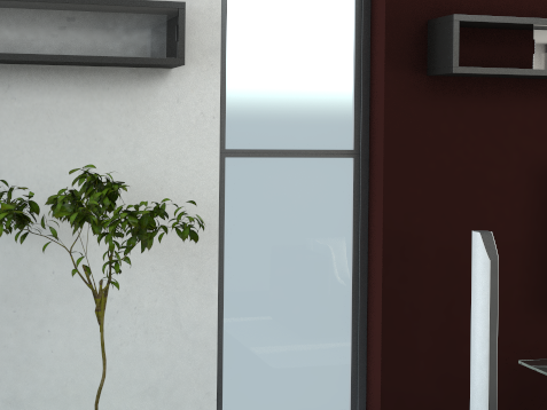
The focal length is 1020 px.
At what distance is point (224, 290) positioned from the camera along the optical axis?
545 cm

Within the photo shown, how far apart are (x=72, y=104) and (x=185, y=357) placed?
4.57 ft

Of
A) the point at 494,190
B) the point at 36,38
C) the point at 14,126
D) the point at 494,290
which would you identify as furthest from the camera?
the point at 494,190

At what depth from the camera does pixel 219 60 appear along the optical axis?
5124 mm

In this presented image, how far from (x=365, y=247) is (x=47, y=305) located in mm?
1760

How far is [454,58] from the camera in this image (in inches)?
204

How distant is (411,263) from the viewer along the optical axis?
5520 millimetres

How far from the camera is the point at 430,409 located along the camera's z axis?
5.62m

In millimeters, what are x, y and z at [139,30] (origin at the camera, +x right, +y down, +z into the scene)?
(-626, -816, 4694)

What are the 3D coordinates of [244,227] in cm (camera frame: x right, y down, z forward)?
(-15, 12, 546)

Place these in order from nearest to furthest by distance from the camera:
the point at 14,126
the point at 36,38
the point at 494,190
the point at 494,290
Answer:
the point at 36,38 → the point at 14,126 → the point at 494,290 → the point at 494,190

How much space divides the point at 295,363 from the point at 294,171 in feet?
3.43

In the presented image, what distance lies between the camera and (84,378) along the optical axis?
505 cm

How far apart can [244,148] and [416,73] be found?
3.31 ft

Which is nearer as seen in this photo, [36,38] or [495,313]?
[36,38]

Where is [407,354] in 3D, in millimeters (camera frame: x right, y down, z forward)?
(720, 800, 5553)

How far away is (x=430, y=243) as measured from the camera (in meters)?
5.54

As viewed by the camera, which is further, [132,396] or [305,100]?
[305,100]

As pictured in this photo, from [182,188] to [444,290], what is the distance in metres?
1.56

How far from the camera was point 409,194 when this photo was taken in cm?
549

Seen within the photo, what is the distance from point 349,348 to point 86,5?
239cm

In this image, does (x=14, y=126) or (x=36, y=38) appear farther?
(x=14, y=126)

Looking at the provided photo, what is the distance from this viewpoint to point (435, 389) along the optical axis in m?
5.62
